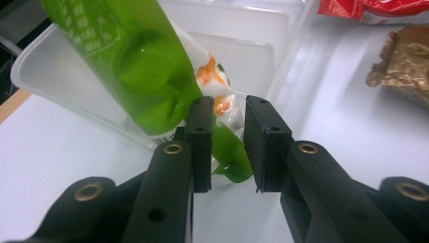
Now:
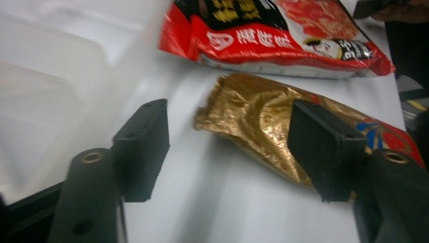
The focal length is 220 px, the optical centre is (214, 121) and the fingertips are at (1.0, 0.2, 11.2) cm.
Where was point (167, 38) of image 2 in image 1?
[328, 1]
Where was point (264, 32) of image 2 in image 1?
out of view
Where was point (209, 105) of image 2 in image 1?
[386, 61]
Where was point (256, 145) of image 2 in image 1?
out of view
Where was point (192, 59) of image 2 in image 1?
[355, 17]
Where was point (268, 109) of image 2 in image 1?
out of view
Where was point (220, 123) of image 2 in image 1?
[402, 77]
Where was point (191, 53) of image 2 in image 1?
[354, 11]
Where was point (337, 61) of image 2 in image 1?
out of view
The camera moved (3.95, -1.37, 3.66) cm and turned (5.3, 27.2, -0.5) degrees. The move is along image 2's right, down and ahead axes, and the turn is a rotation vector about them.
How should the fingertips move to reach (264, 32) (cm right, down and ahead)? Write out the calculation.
Match in image 1: out of view, so can't triangulate
Estimated depth: about 21.2 cm
Right of the camera = (x - centre x) * depth / focal length = (264 - 214) * 21.2 / 220 = 4.8 cm
Down from the camera = (y - centre y) * depth / focal length = (32 - 121) * 21.2 / 220 = -8.6 cm
Offset = (right, down, depth) - fingertips = (4.8, -8.6, 21.2) - (1.0, 0.2, 11.2) = (3.8, -8.8, 10.0) cm
If I closed now, would that point be between the fingertips? no
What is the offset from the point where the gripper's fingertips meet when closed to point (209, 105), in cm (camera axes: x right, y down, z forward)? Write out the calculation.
Match in image 1: (386, 61)
Lens distortion: small
Without the rotation = (386, 61) rotated by (-5.3, -27.2, 0.5) degrees = (255, 93)
Disparity in x = 255 - 209 = 46 px
Pixels from centre = 255 - 214 = 41 px
Depth = (focal length * move right - pixels from centre * move ahead) / disparity = (220 * 3.95 - 41 * 3.66) / 46 = (869 - 150.06) / 46 = 718.94 / 46 = 15.6 cm
Right of the camera = (x - centre x) * depth / focal length = (209 - 214) * 15.6 / 220 = -0.4 cm
Down from the camera = (y - centre y) * depth / focal length = (105 - 121) * 15.6 / 220 = -1.1 cm
Offset = (right, down, depth) - fingertips = (-0.4, -1.1, 15.6) - (1.0, 0.2, 11.2) = (-1.4, -1.3, 4.4) cm
If I closed now, would that point be between the fingertips? no
